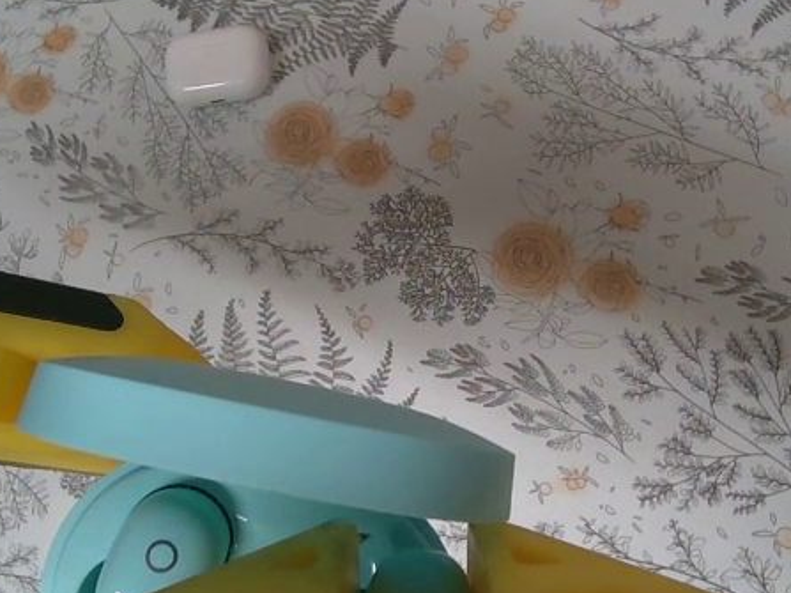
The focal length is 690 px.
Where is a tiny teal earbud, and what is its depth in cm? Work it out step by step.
Location: (176, 535)
Endpoints: (105, 562), (224, 513)
Apparent span = √((224 - 105)² + (562 - 513)²) = 129 px
Actual span ≈ 1.6 cm
Depth = focal length · actual span / apparent span = 690 · 1.6 / 129 = 8.6 cm
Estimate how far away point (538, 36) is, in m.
0.39
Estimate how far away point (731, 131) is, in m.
0.36
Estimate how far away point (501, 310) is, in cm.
35.1
